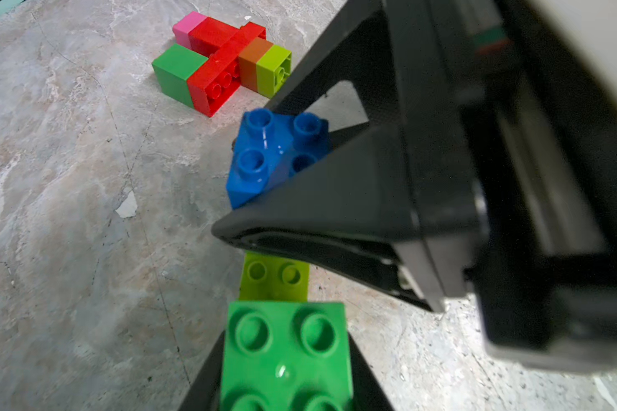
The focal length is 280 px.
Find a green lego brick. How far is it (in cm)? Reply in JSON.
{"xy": [285, 380], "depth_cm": 6.6}
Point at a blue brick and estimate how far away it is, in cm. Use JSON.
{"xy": [283, 143], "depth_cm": 9.7}
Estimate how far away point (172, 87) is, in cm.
25.5
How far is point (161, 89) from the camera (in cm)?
26.7
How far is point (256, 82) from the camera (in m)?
0.264
